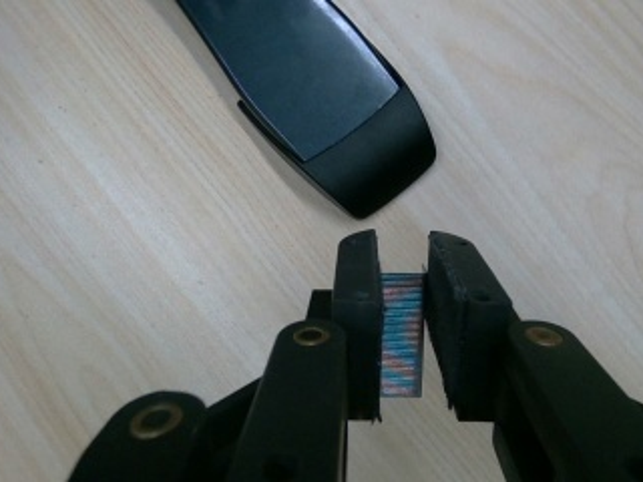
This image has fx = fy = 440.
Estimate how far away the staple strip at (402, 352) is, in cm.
10.0
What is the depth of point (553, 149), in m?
0.162
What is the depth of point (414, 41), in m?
0.166
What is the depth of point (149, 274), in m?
0.156
